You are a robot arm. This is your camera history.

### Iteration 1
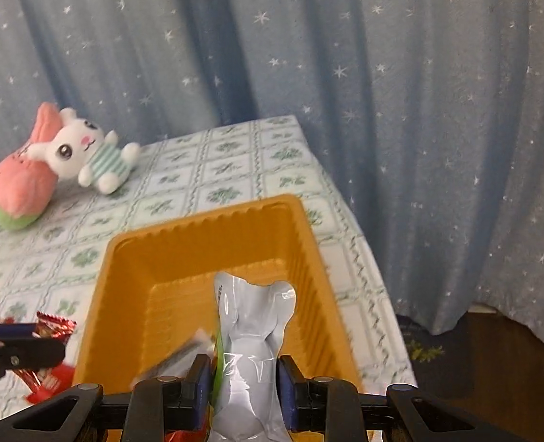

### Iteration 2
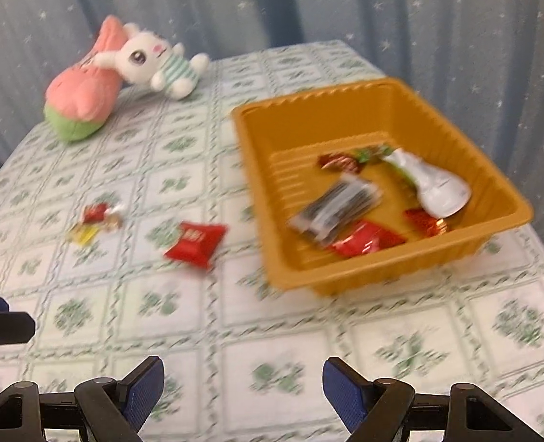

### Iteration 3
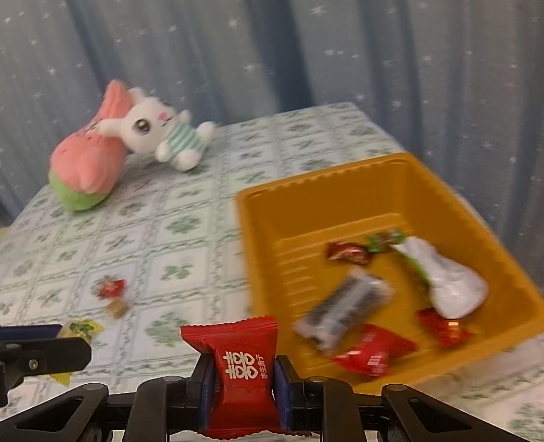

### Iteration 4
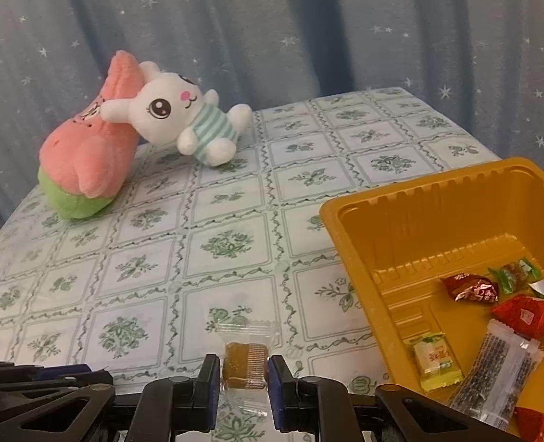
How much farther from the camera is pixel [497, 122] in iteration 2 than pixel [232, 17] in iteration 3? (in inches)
5.1 inches
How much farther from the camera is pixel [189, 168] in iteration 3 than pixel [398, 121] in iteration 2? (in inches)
7.8 inches
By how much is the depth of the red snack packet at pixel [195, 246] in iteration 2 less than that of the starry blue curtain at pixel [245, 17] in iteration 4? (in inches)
10.4 inches
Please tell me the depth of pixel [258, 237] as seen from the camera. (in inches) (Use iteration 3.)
About 14.5 inches
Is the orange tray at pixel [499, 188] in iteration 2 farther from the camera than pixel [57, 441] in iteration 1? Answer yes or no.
Yes
